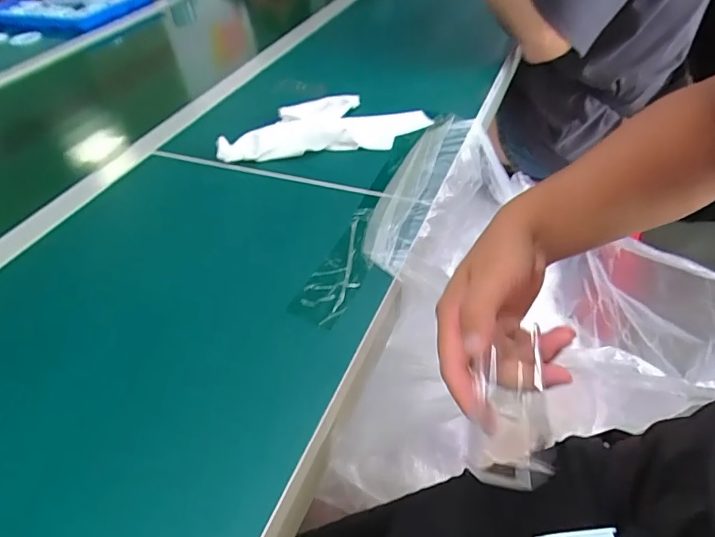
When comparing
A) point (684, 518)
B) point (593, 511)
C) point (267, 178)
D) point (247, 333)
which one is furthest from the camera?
point (247, 333)

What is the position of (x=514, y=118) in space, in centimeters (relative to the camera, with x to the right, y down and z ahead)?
(29.1, -27.6, 86.6)

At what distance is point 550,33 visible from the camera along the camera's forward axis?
61.1 centimetres

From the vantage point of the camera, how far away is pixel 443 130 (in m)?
0.539

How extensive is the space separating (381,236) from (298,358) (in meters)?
0.221

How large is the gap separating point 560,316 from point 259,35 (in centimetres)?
216.7

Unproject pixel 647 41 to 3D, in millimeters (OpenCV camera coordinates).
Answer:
(466, -364, 754)

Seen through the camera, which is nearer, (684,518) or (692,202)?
(684,518)

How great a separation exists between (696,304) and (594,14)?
0.401 m

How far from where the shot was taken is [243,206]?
52.9cm

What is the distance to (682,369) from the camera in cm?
64.3

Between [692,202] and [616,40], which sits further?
[616,40]

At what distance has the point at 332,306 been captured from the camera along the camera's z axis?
0.369 metres

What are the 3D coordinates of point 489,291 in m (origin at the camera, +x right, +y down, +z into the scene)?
(0.083, 0.014, 0.295)

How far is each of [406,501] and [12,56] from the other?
1.205 m

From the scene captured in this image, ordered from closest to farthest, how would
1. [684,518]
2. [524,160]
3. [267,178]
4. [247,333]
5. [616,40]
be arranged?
[684,518]
[267,178]
[247,333]
[616,40]
[524,160]

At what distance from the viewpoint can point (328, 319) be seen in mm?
356

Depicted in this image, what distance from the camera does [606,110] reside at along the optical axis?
2.687 feet

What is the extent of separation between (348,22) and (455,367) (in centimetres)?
90.1

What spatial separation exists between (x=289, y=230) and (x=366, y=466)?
346mm

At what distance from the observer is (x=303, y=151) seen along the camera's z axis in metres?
0.540

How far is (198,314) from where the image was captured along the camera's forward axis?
0.560 m
